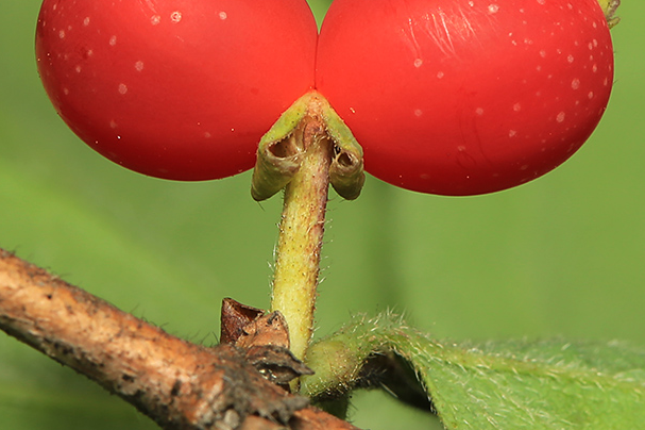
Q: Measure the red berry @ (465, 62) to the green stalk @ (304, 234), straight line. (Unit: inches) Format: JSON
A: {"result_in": 0.2}
